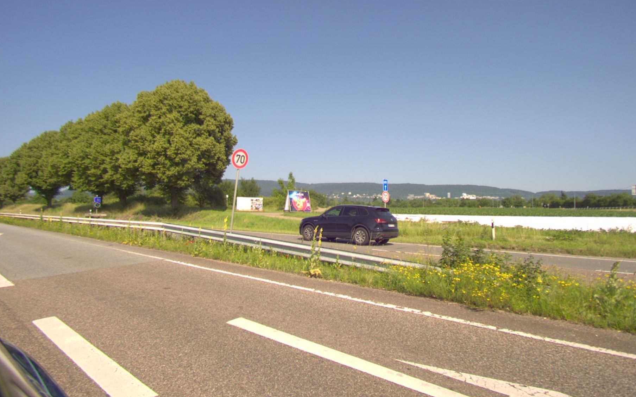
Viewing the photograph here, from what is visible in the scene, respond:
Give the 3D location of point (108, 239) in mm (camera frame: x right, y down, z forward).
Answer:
(-8720, 1689, 14536)

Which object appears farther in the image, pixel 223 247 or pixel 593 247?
pixel 593 247

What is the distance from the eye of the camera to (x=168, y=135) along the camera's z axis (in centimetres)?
3825

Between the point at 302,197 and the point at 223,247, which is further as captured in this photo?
the point at 302,197

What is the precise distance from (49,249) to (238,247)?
23.2 feet

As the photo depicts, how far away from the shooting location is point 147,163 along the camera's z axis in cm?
3644

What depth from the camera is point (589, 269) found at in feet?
28.9

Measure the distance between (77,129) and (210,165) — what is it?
1267 inches

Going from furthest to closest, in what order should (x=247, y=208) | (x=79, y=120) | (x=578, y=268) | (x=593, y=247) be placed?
(x=79, y=120) → (x=247, y=208) → (x=593, y=247) → (x=578, y=268)

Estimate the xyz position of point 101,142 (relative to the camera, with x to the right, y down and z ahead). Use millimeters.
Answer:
(-30497, -7637, 49032)

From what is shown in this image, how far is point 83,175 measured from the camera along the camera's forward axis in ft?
172

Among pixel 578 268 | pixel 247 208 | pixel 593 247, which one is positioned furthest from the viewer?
pixel 247 208

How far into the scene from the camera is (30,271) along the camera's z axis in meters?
7.74

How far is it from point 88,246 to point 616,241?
64.0 feet

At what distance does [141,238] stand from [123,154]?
33179 mm

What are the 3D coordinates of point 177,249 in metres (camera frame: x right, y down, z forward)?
(-4.24, 1.50, 10.56)

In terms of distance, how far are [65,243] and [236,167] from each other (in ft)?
26.7

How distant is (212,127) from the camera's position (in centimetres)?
4044

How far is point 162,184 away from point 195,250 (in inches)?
1464

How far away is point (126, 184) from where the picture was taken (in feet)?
143

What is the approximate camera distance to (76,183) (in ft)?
172

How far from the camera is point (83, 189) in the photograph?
52.7 meters
